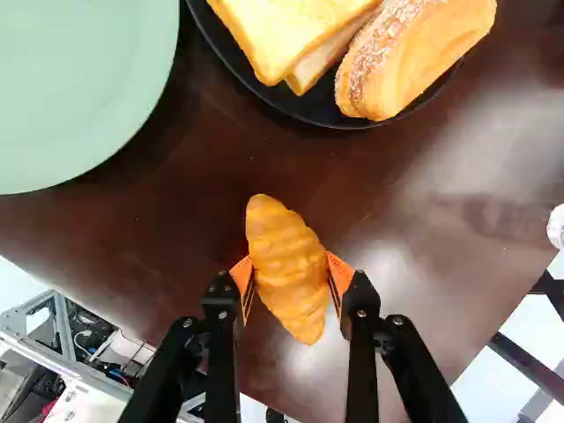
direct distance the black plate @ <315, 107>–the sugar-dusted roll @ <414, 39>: 76 millimetres.
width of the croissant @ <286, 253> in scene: 57 millimetres.
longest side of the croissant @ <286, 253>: 125 millimetres.
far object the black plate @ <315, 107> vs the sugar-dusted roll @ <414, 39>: The black plate.
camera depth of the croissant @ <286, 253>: 160 millimetres.
